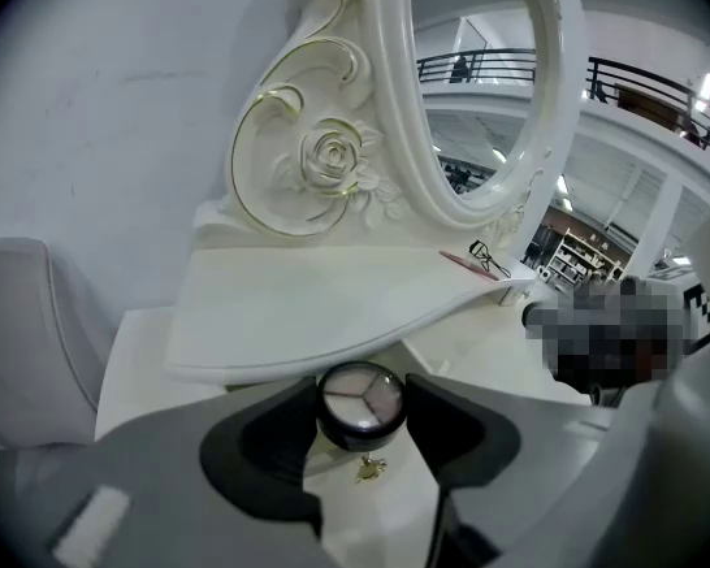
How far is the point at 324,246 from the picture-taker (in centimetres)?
21.8

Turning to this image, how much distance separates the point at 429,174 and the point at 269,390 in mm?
256

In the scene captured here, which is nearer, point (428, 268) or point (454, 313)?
point (428, 268)

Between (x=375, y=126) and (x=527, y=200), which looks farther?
(x=527, y=200)

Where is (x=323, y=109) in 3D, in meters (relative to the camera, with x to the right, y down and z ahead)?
(-0.028, -0.147, 0.132)

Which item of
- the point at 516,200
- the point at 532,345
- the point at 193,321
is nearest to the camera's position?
the point at 193,321

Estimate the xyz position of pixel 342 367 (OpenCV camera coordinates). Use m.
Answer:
(-0.007, 0.046, 0.103)

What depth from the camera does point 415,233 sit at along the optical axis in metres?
0.28

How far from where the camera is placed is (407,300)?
0.573ft

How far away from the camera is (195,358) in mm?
85

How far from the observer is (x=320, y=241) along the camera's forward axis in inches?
8.31

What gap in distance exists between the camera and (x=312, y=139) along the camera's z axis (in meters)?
0.14

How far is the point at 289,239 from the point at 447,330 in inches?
10.45

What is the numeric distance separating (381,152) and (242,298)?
0.624 feet

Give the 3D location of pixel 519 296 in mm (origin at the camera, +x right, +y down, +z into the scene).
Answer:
(429, 35, 419)

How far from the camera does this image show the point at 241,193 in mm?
142

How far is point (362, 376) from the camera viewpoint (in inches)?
3.96

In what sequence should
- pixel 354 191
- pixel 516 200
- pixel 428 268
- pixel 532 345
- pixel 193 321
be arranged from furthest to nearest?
pixel 516 200
pixel 532 345
pixel 428 268
pixel 354 191
pixel 193 321

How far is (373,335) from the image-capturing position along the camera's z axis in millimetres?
131

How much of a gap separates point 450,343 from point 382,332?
0.619 ft

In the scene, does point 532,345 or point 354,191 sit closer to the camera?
point 354,191

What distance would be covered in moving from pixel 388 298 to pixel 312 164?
0.13 m

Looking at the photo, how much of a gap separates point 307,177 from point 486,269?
1.057ft
